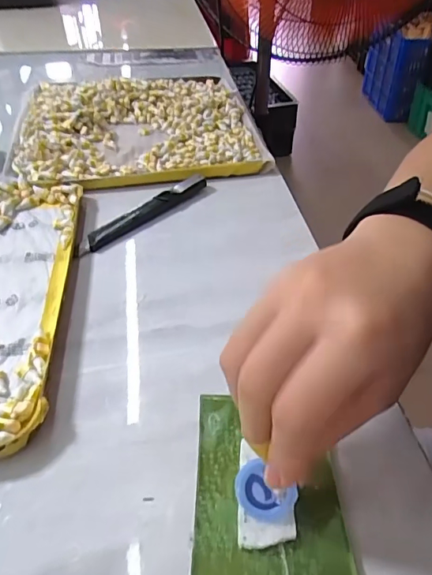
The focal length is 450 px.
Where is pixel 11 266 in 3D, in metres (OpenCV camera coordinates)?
(-0.143, -0.015, 0.329)

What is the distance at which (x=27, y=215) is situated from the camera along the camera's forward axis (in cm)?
37.3

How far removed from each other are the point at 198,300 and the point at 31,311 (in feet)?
0.351

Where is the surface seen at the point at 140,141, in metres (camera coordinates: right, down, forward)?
(-0.077, -0.152, 0.469)

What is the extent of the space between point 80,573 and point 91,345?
122mm

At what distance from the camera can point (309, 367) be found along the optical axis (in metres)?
0.160

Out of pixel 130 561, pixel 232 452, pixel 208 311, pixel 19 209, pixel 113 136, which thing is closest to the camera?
pixel 130 561

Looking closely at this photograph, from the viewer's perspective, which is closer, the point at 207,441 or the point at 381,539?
the point at 381,539

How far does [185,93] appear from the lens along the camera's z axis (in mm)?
513

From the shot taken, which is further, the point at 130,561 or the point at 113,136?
the point at 113,136

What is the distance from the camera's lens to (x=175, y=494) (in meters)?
0.215

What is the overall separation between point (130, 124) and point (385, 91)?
2.117m

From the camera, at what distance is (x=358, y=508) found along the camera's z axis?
0.208 metres

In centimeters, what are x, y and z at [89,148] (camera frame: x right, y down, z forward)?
(-12.3, -13.7, 44.8)

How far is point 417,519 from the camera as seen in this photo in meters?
0.203

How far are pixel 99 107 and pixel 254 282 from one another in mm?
296

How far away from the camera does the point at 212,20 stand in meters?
0.715

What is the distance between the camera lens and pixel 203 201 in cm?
39.1

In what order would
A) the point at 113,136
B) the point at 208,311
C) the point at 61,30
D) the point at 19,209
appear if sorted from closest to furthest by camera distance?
the point at 208,311 → the point at 19,209 → the point at 113,136 → the point at 61,30

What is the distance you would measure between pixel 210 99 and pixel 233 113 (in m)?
0.034

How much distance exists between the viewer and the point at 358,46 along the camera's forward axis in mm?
825

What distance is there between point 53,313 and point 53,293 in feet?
0.065

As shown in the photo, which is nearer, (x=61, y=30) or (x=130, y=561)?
(x=130, y=561)
